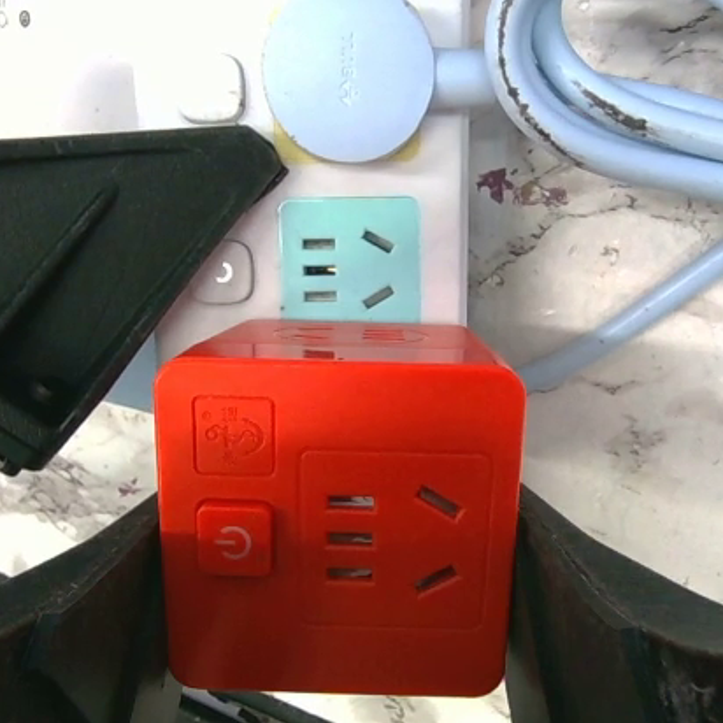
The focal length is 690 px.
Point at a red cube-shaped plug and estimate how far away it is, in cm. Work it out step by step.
Position in the image: (339, 458)
Opposite edges: (161, 503), (517, 512)
Size in pixels = √((517 - 161)² + (512 - 503)²) = 356 px
Physical size ≈ 5.7 cm
Distance = focal length × physical size / size in pixels = 690 × 5.7 / 356 = 11.0 cm
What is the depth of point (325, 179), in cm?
15.7
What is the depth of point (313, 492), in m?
0.108
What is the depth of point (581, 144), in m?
0.135
